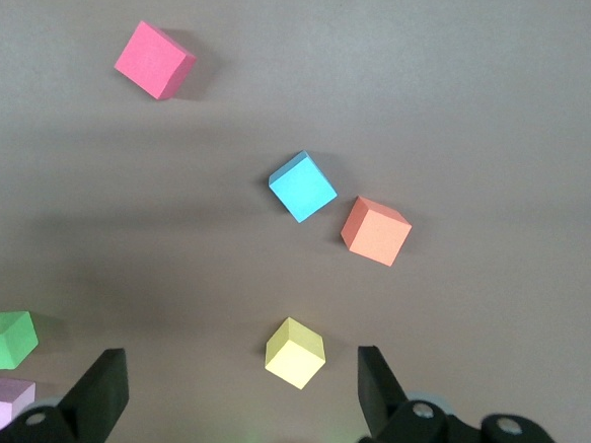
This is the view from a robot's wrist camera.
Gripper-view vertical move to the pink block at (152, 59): up
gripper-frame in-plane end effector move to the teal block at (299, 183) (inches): 2.0 right, then 2.2 up
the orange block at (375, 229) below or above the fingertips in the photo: above
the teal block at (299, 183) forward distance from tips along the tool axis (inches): 12.4
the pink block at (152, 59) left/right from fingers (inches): 4.5 left
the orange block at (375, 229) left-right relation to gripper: right
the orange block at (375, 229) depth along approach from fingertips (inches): 12.5
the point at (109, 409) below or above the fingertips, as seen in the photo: below
